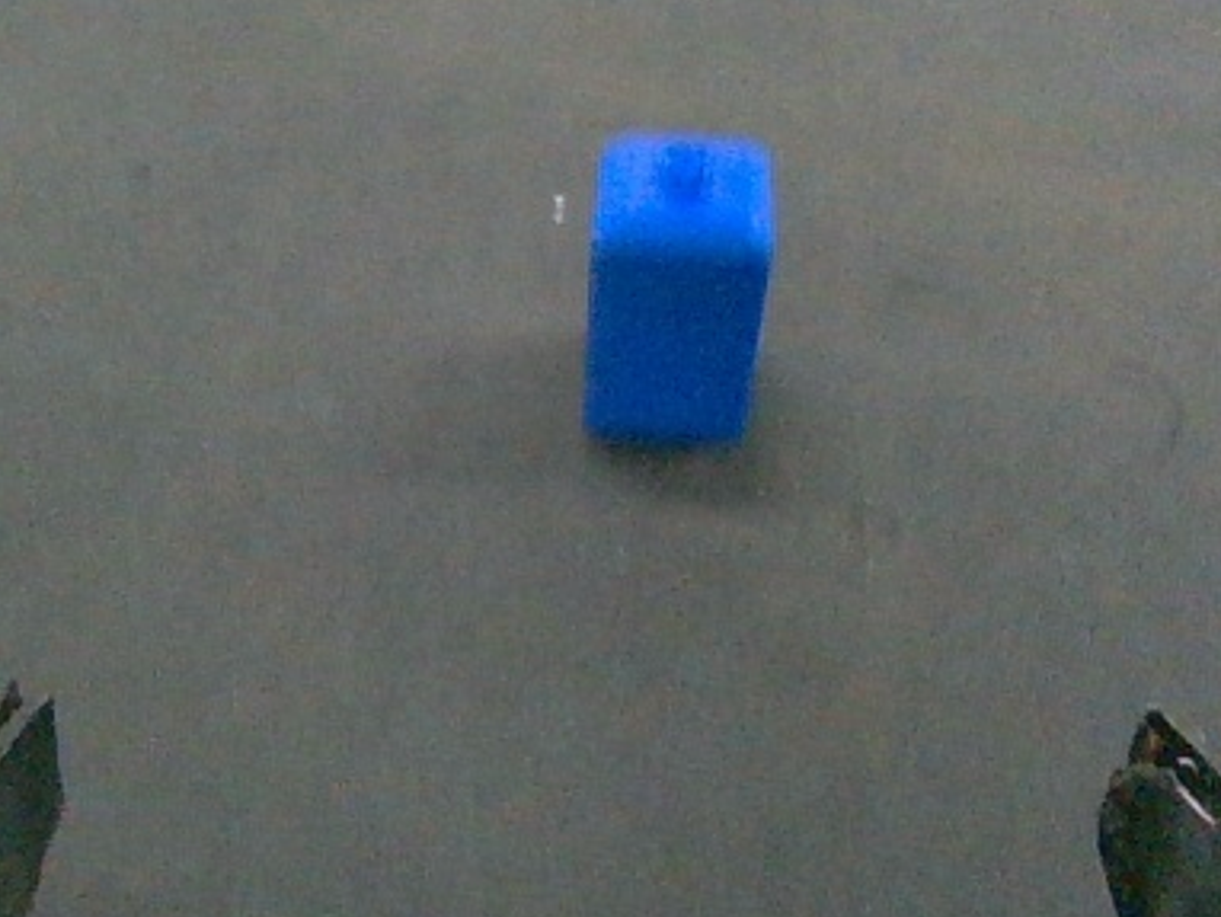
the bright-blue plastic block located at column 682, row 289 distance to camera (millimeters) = 321
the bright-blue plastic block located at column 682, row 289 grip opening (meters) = 0.04
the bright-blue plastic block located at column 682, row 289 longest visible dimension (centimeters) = 8
